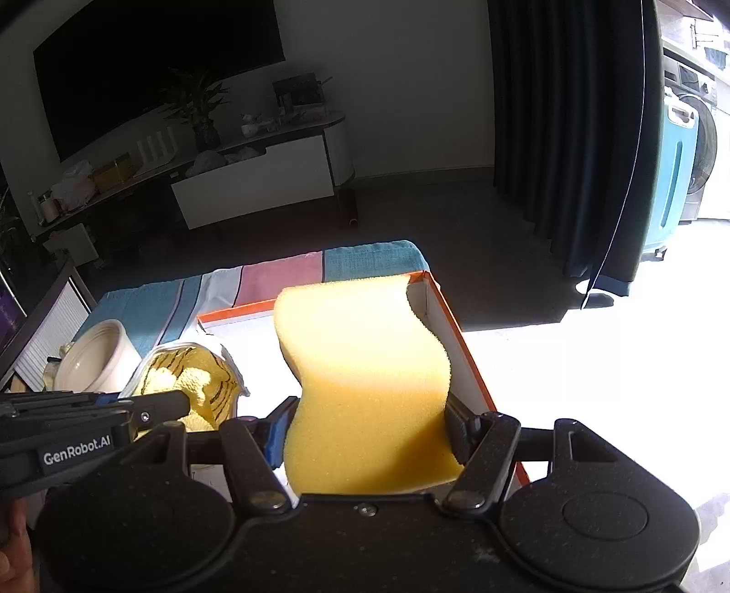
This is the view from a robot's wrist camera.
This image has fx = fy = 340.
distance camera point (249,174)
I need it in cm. 104.1 cm
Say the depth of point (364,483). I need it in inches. 4.1 in
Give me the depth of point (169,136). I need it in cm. 120.9 cm
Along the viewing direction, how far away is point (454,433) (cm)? 10.4 cm
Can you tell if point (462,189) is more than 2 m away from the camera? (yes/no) no
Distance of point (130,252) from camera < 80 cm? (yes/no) no
